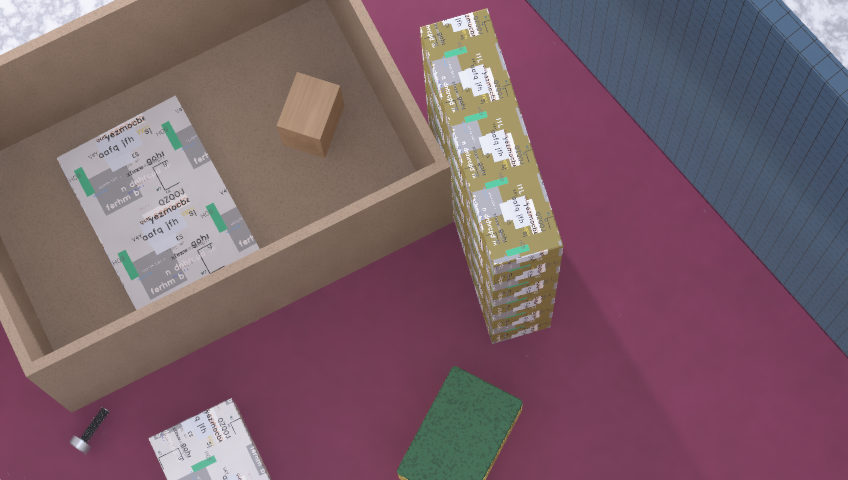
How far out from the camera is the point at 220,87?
67.98 inches

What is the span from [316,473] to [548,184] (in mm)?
333

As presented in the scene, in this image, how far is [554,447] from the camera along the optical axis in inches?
64.36

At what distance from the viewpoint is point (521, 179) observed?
140.1 cm

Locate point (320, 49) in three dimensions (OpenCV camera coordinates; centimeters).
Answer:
(-9.6, -17.6, 173.3)

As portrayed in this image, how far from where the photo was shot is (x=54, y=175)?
5.610 feet

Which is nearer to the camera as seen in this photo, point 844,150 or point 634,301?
point 844,150

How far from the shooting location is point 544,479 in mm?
1628

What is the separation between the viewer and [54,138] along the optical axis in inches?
67.68

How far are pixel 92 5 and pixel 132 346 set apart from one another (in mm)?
1144

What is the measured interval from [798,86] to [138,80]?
1.996 ft

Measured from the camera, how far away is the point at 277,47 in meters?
1.74

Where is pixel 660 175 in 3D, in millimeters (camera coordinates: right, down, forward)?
(214, -58, 1695)

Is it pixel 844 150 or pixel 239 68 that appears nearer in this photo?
pixel 844 150

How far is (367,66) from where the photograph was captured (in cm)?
167.1

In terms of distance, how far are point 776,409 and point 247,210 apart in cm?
50.3

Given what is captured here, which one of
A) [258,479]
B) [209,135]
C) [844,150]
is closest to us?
[844,150]
